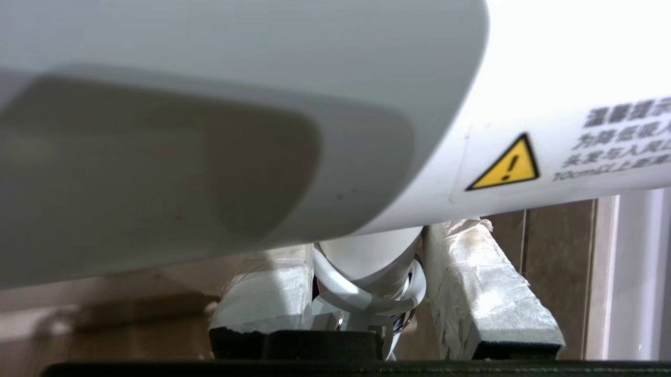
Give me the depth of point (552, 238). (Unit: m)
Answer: It's 0.297 m away.
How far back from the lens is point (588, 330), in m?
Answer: Around 0.287 m.
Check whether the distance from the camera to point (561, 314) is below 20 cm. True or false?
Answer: false
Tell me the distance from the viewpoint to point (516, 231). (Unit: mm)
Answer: About 318 mm.
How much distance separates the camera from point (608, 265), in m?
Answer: Roughly 0.281 m.
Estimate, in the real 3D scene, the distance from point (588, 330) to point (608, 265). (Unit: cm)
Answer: I'd say 5.9 cm.
